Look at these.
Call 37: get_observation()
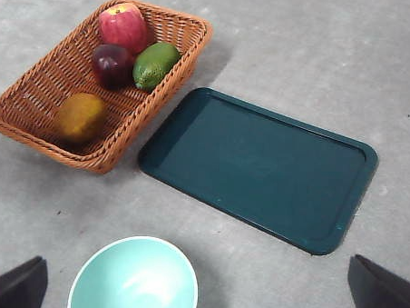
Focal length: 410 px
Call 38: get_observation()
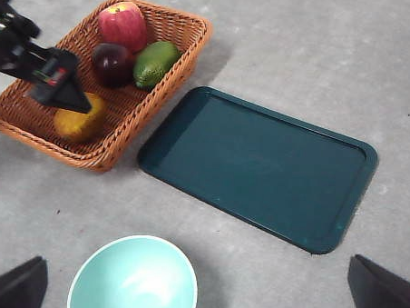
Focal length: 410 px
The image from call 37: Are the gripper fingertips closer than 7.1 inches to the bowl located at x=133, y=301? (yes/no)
No.
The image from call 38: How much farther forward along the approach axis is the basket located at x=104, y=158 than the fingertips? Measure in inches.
13.2
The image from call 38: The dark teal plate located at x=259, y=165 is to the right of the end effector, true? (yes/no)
Yes.
